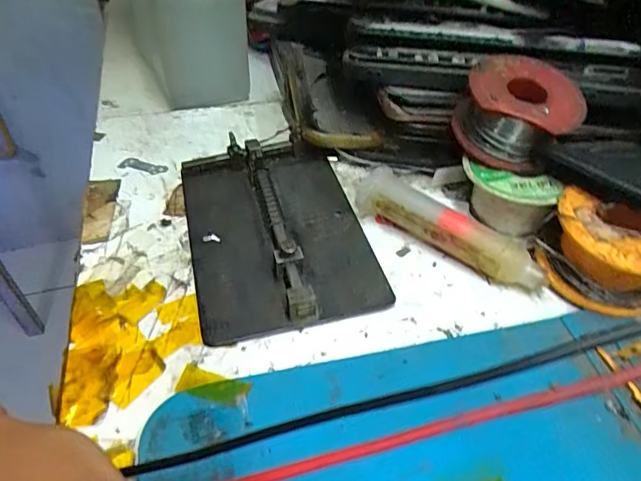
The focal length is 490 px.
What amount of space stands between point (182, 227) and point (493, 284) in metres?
0.146

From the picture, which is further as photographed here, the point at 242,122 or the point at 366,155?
the point at 242,122

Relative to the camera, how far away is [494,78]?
0.221 m

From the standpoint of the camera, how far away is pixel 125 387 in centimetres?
17.7

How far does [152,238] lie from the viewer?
23.2cm

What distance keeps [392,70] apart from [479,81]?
0.050m

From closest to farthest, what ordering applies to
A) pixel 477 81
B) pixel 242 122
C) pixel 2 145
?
pixel 477 81
pixel 242 122
pixel 2 145

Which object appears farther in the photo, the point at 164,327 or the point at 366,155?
the point at 366,155

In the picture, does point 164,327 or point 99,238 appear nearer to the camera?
point 164,327

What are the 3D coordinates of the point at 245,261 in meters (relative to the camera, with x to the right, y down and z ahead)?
(-0.034, 0.009, 0.220)

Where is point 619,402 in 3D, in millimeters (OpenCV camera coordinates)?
(106, 57, 174)

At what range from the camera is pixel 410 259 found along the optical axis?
0.225 m

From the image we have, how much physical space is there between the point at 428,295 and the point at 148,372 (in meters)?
0.117

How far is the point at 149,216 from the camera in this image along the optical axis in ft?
0.796

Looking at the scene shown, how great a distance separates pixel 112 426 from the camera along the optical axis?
0.544 feet

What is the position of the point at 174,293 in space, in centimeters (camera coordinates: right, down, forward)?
(-6.2, 2.2, 20.7)

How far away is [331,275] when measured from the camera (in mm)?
216

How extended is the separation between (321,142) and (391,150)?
38 mm

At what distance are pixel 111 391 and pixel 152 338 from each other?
2.4 centimetres

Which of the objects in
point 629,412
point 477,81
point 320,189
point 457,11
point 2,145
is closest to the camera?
point 629,412

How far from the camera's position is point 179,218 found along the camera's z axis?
24.0 centimetres

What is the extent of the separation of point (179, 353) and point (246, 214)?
7.7 centimetres

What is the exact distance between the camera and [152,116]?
31.3 cm
